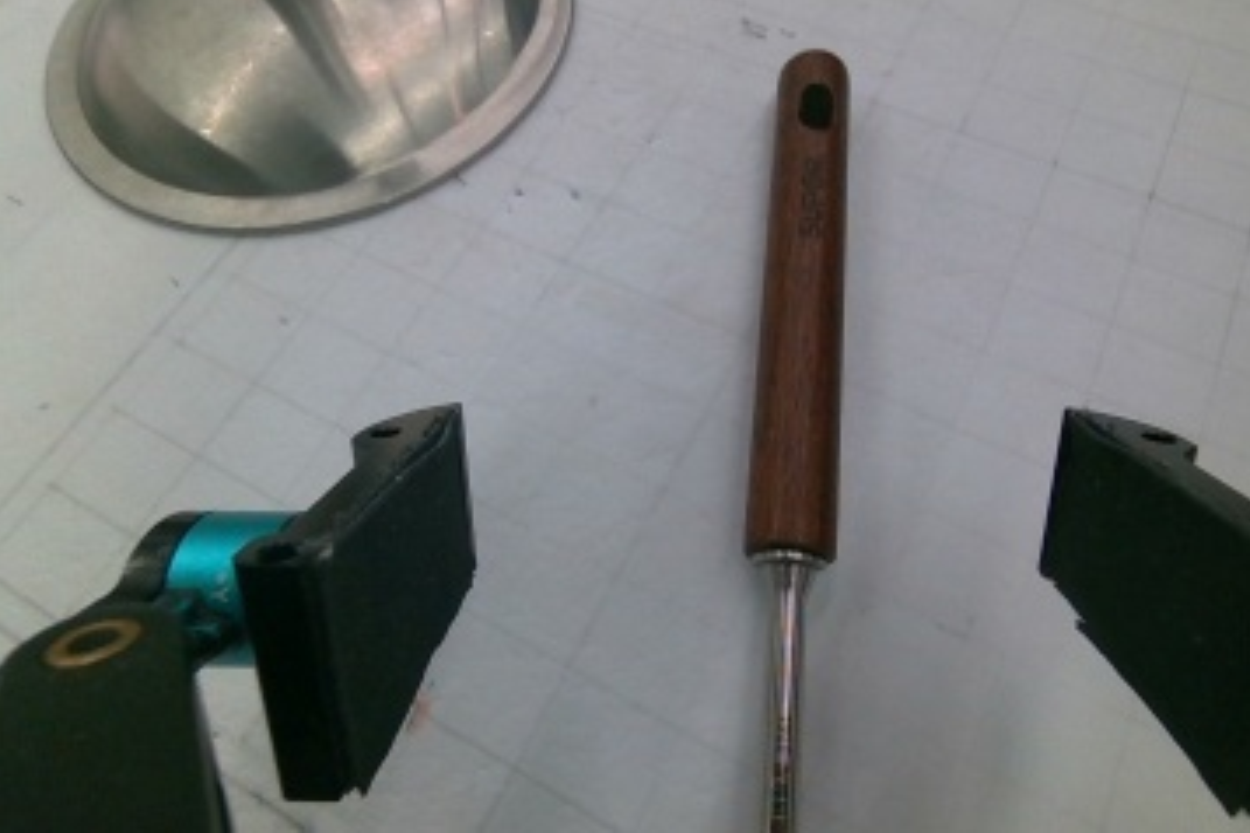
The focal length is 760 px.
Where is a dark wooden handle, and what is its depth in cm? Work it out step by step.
Location: (800, 309)
Edges: (766, 305), (839, 308)
Size in pixels = sqrt((839 - 766)**2 + (308 - 305)**2) = 73 px
Actual size ~ 1.5 cm
Distance from the camera = focal length * actual size / size in pixels = 760 * 1.5 / 73 = 15.6 cm
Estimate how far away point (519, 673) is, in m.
0.142
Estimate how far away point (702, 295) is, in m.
0.175
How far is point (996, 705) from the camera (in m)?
0.137
